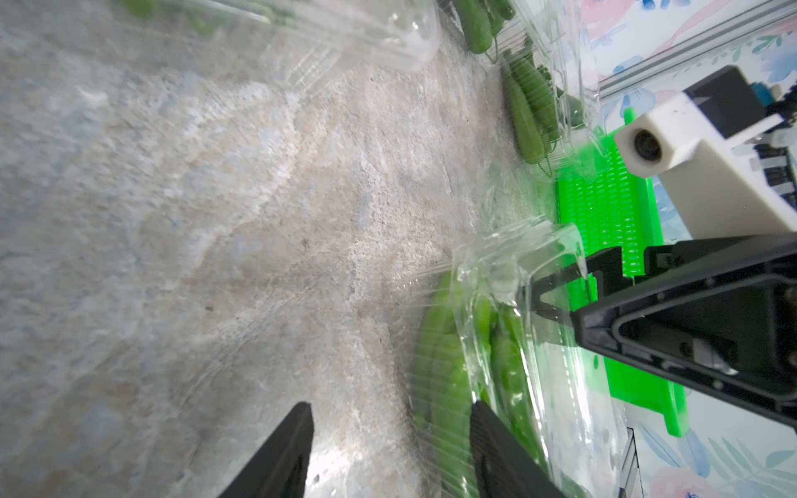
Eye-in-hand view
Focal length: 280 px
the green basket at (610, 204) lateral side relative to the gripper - Right.
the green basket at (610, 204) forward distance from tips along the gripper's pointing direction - 271 mm.
